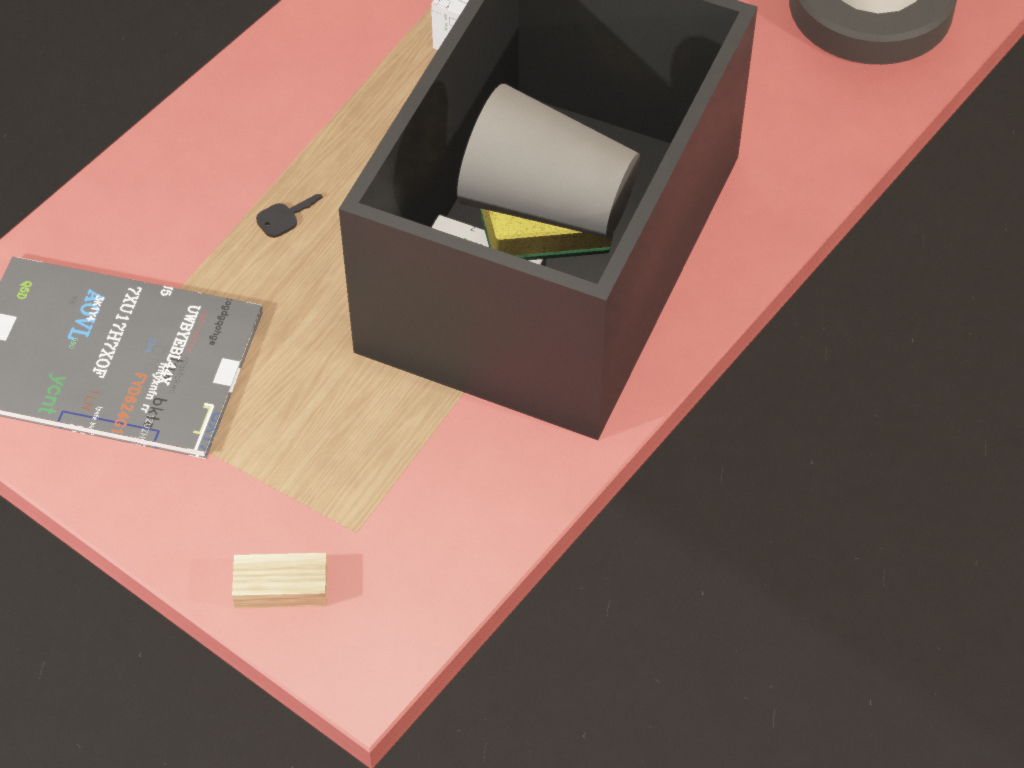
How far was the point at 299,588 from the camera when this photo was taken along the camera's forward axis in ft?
4.879

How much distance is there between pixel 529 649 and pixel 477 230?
746 mm

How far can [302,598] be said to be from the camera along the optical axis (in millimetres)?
1490

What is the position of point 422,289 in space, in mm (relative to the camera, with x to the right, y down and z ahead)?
(-63, -67, 1521)

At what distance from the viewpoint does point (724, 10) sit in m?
1.601

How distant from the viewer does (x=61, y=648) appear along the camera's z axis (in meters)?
2.231

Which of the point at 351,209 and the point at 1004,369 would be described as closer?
the point at 351,209

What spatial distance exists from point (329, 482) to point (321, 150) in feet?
1.049

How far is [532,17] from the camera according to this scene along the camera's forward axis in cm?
169.3

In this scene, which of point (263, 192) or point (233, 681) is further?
point (233, 681)

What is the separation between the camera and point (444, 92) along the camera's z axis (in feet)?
5.207

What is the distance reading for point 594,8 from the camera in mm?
1657

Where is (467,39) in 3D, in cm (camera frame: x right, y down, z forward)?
(-3.3, -25.6, 159.6)

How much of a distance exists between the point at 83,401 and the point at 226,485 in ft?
0.424

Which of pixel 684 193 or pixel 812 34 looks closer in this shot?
pixel 684 193

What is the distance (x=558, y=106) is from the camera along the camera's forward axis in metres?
1.764

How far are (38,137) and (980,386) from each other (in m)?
1.172

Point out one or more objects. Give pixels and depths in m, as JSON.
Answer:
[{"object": "block", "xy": [280, 580], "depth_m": 1.491}, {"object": "key", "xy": [282, 217], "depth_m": 1.697}]
